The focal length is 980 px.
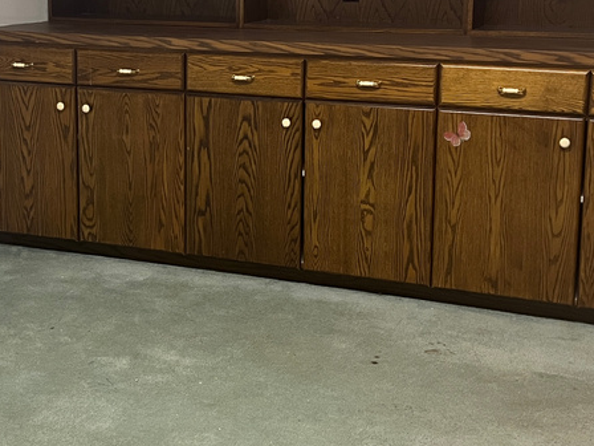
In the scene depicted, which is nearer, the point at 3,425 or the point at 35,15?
the point at 3,425

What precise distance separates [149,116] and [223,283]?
662 millimetres

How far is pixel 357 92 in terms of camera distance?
10.8 ft

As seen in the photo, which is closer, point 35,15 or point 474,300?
point 474,300

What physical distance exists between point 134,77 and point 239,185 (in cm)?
55

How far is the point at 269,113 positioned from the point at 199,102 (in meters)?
0.27

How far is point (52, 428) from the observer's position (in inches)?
97.0

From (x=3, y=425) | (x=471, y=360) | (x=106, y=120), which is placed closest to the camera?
(x=3, y=425)

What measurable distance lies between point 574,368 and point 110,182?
1.74 m

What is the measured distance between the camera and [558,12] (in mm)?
3722

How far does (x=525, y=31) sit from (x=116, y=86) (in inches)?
60.3

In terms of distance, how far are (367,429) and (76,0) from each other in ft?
8.39

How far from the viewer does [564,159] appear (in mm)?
3135

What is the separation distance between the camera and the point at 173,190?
3593 millimetres

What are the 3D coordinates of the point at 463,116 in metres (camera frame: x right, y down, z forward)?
(0.53, -0.35, 3.19)

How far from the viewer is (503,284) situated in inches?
130

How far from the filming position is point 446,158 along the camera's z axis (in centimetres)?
324

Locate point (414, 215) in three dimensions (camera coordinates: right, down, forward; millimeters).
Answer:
(385, -29, 3329)

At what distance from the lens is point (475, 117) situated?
3182 millimetres

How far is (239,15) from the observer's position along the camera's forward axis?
3.81 meters

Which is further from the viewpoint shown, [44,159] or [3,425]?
[44,159]

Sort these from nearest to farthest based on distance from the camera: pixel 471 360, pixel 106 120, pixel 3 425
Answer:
pixel 3 425 < pixel 471 360 < pixel 106 120

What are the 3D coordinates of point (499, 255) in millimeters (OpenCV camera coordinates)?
(647, 98, 3280)
